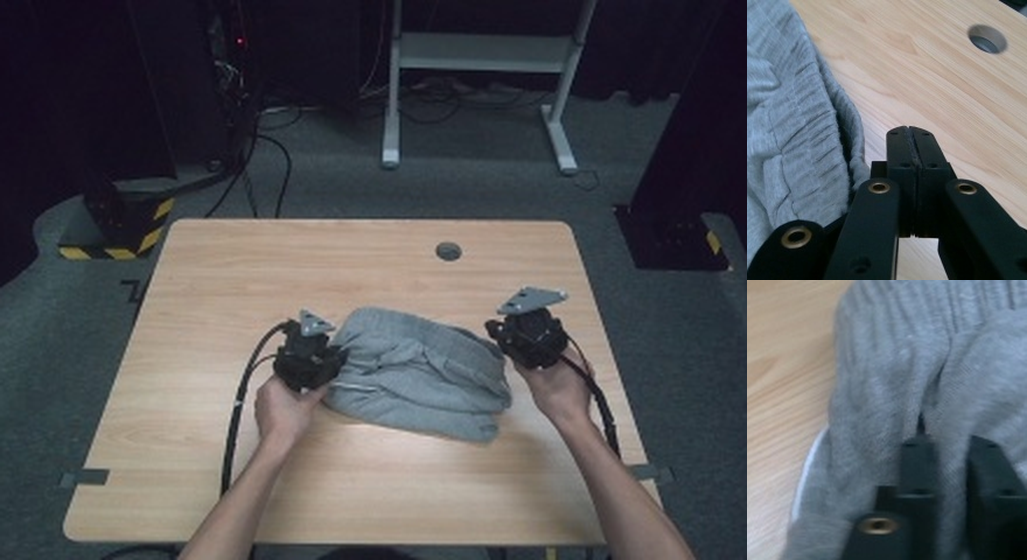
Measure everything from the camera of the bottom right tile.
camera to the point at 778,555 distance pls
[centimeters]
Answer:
13.8 centimeters
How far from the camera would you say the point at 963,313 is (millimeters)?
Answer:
152 millimeters
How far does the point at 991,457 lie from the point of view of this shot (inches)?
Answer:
3.6 inches
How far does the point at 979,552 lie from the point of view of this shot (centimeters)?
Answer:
7.8 centimeters
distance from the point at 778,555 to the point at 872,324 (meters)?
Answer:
0.096 meters
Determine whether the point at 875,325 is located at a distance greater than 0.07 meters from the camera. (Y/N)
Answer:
Y
